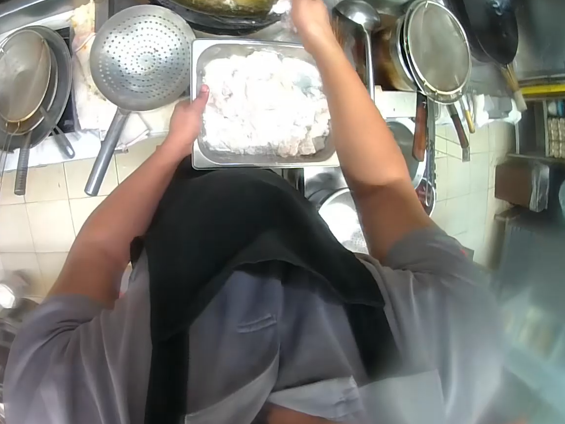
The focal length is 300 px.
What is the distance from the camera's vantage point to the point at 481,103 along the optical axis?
2.850 ft

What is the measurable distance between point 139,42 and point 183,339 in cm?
68.1

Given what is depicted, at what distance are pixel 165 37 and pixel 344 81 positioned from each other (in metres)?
0.471

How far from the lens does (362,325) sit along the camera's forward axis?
0.741ft

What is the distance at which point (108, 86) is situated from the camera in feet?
1.864

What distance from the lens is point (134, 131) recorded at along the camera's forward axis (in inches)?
24.00

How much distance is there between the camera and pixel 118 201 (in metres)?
0.410

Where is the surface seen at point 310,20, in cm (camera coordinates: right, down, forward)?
(5.5, -27.3, 37.3)

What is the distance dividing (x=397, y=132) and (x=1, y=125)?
1.350 m

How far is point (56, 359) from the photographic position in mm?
167

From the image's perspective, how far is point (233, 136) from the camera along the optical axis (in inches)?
24.73

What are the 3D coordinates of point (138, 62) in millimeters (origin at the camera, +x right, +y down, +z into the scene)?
(-336, -359, 599)

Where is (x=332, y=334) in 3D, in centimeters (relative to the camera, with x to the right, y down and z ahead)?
(4.2, 9.4, 21.8)

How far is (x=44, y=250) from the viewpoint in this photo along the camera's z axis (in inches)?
49.01

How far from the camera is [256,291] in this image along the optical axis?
265mm

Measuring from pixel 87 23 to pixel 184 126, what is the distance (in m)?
0.449
